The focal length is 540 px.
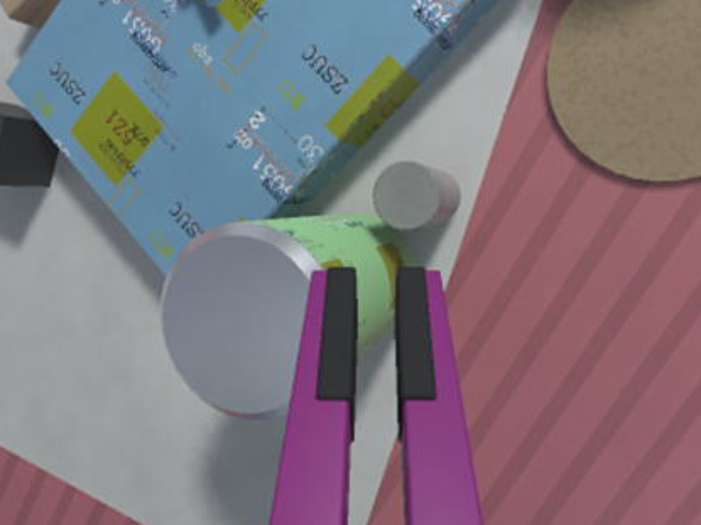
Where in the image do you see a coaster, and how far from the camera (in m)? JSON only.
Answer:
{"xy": [676, 61], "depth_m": 0.226}

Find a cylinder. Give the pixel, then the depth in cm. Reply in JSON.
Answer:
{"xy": [414, 196], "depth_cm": 21.4}

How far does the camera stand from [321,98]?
25.1 centimetres

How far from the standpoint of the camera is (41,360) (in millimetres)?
372

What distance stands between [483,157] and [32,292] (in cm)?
30.2

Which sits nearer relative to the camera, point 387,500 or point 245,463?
point 387,500

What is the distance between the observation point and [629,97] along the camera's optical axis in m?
0.234

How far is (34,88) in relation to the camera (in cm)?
30.5

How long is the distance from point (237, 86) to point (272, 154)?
3.8cm

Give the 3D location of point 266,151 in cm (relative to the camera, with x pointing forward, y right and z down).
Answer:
(26.3, -4.1, -5.4)

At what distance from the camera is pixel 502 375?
271mm

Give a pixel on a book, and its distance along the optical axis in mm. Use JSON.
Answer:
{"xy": [255, 59], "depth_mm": 260}

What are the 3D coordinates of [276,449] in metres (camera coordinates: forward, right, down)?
(0.320, -0.043, 0.108)

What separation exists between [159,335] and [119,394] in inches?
2.02

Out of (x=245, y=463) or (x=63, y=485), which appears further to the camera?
(x=63, y=485)

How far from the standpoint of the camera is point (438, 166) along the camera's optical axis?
0.885 ft

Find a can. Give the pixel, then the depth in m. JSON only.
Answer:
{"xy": [262, 299], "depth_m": 0.172}

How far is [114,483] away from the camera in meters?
0.362

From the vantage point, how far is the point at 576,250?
9.94 inches

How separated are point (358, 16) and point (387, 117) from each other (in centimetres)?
5.2
